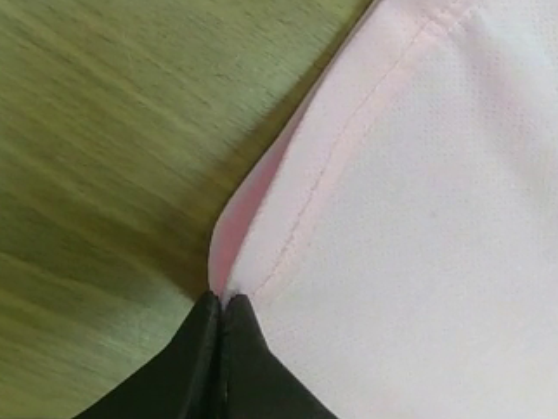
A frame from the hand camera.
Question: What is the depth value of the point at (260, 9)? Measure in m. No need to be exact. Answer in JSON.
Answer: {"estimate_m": 0.16}

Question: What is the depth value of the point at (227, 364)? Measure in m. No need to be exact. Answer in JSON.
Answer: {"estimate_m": 0.10}

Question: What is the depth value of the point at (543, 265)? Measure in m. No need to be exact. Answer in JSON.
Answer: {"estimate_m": 0.20}

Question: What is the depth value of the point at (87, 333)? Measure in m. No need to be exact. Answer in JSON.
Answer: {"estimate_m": 0.16}

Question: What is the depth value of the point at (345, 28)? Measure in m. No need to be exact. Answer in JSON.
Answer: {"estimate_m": 0.16}

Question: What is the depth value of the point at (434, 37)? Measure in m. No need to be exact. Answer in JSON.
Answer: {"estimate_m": 0.17}

